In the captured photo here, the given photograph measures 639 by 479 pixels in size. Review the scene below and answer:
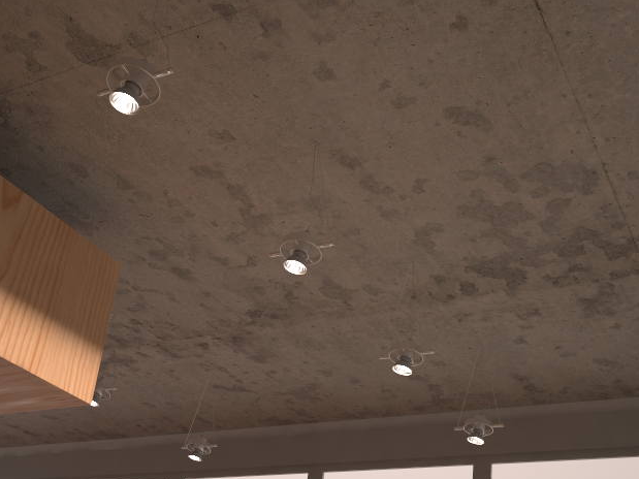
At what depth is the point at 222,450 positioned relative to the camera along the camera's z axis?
18.4ft

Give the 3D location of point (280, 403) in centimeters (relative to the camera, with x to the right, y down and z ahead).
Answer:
(-23, 94, 520)

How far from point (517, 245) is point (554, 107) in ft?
2.59

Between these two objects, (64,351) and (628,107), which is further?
(64,351)

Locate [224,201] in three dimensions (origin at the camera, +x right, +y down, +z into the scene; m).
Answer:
(-0.35, -0.14, 3.41)

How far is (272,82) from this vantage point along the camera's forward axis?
111 inches

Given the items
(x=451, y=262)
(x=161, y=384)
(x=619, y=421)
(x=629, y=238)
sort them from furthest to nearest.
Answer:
(x=161, y=384) → (x=619, y=421) → (x=451, y=262) → (x=629, y=238)

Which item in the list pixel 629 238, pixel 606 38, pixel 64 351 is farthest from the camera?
pixel 629 238

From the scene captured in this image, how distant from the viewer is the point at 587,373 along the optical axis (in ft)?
14.4

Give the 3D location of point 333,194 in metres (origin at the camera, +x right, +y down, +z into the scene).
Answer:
(0.05, -0.16, 3.30)

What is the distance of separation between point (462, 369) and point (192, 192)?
1820mm

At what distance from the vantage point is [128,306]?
14.0 ft

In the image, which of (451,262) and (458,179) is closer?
(458,179)

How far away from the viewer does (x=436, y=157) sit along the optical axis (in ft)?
10.0

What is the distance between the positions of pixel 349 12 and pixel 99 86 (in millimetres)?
859

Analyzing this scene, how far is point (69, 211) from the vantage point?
3583 millimetres

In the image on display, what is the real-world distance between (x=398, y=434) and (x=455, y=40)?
9.71 ft

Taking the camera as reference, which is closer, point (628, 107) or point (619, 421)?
point (628, 107)

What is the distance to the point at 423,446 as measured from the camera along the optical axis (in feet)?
16.2

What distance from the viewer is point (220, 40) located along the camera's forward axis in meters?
2.69

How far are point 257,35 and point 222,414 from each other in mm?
3281

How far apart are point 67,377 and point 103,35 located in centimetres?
116

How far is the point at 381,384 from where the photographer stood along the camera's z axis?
4.79 m
